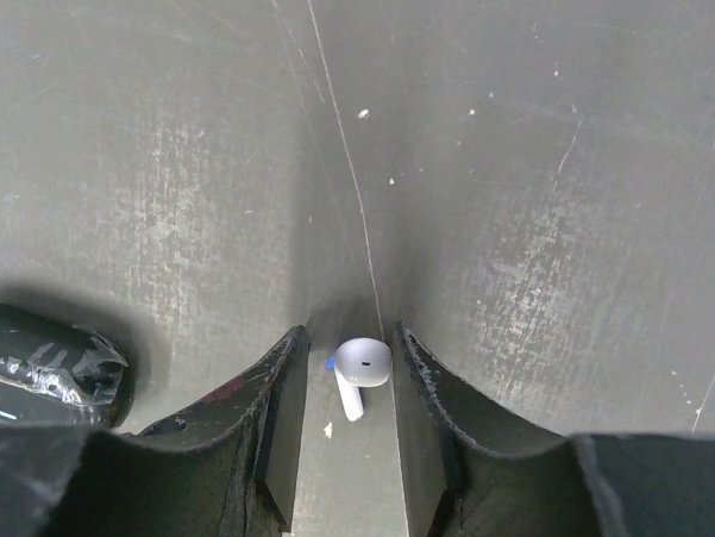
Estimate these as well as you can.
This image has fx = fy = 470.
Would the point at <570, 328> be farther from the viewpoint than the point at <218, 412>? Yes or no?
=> yes
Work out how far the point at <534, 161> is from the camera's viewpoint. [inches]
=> Its depth is about 5.1 inches.
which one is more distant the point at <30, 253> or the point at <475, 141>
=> The point at <30, 253> is the more distant one.
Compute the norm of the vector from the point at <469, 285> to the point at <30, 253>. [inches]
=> About 5.7 inches, straight-line.
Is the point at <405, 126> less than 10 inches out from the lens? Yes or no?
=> yes
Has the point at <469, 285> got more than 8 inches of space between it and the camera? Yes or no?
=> no
